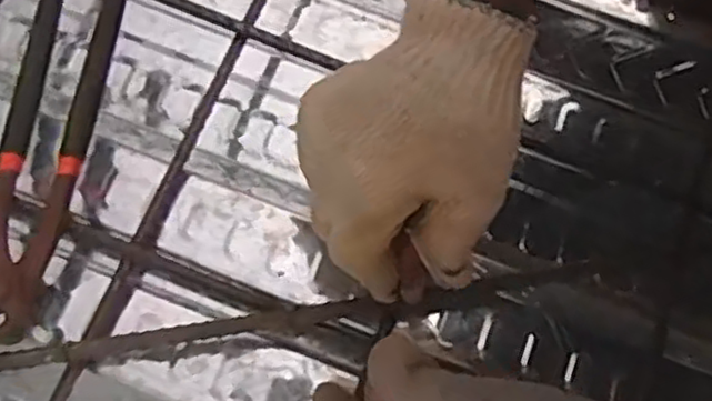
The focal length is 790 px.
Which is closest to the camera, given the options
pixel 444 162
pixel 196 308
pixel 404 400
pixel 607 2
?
pixel 404 400

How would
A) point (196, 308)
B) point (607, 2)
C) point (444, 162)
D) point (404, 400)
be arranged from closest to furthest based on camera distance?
1. point (404, 400)
2. point (444, 162)
3. point (196, 308)
4. point (607, 2)

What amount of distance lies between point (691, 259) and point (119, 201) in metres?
0.343

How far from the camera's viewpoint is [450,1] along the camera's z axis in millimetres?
375

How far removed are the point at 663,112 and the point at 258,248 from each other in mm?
297

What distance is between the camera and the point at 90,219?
1.519 ft

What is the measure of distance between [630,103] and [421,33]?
0.233 metres

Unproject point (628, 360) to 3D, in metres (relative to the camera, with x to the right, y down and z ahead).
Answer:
(0.159, 0.094, 0.464)

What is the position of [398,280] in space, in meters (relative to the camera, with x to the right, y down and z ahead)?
(0.022, 0.041, 0.409)

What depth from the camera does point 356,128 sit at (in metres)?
0.362

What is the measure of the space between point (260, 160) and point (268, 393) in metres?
0.164

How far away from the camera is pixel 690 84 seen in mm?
542

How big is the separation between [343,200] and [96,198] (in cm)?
17.4

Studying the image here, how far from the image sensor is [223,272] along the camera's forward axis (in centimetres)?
45.7

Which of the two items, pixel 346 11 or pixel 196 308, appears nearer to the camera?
pixel 196 308

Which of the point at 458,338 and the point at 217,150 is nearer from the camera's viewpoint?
the point at 458,338

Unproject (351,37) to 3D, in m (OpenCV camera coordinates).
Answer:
(-0.003, -0.116, 0.560)

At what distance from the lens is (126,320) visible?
0.449 meters

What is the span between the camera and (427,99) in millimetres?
365

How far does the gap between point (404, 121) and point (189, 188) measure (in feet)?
0.537

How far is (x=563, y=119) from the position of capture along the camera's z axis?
21.88 inches

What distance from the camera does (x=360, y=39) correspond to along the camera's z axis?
559 mm

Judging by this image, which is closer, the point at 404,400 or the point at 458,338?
the point at 404,400
